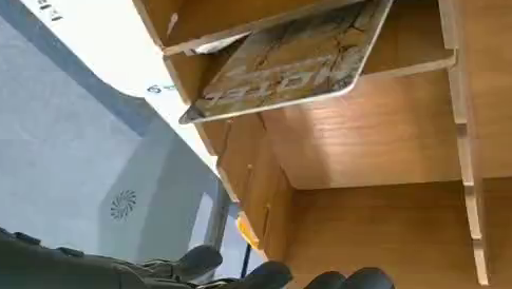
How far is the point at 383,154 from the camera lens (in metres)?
0.22

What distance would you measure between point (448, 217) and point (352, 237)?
0.05m

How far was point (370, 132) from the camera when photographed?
21.7 cm

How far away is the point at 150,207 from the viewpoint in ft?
3.89

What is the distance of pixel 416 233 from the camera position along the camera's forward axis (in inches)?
8.33

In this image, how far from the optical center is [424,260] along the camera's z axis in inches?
7.97

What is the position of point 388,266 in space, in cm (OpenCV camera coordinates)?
(6.1, 5.7, 20.9)

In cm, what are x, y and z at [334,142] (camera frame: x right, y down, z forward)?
(3.9, 0.0, 22.7)

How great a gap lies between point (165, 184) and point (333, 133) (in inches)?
42.05

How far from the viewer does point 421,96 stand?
19.8cm

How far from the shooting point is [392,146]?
0.715 feet

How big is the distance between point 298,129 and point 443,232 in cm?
8.3

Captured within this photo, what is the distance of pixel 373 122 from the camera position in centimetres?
21.3

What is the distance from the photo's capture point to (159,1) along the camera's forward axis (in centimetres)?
17.1

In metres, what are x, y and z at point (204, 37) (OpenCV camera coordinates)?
(-0.018, -0.037, 0.162)
